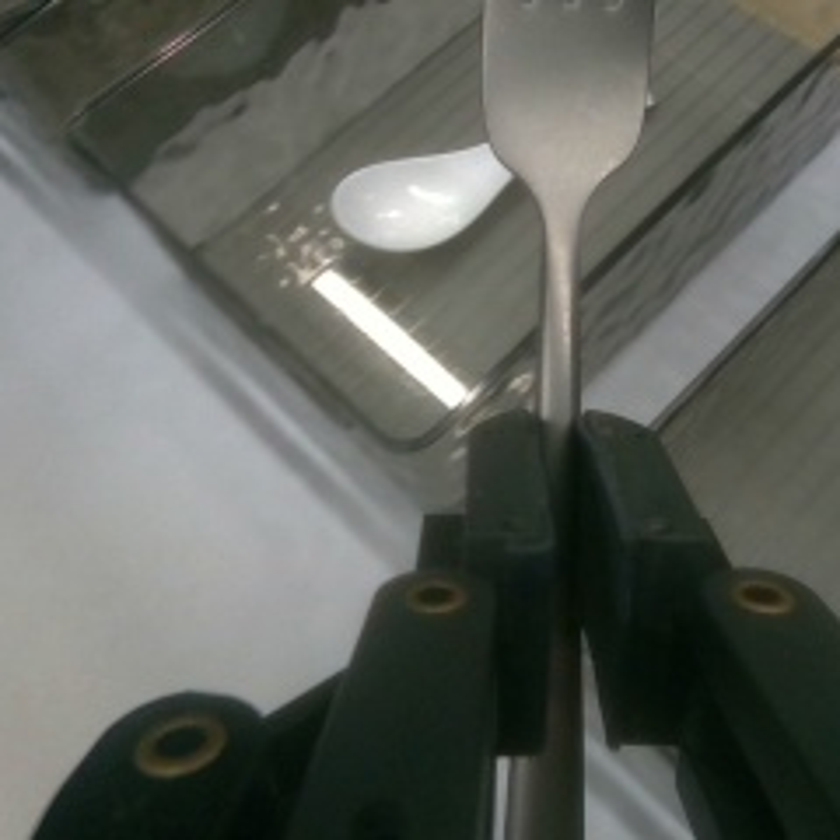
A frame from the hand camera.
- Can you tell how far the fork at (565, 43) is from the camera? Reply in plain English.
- Measured from the camera, the fork at (565, 43) is 9.5 centimeters away.
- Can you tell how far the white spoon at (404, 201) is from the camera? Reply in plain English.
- Measured from the camera, the white spoon at (404, 201) is 27.7 centimeters away.
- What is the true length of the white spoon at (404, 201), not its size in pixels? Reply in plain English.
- At its longest, the white spoon at (404, 201) measures roughly 6.2 centimeters.
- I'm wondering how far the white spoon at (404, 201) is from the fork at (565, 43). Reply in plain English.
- The 3D distance between the fork at (565, 43) and the white spoon at (404, 201) comes to 18.9 centimeters.
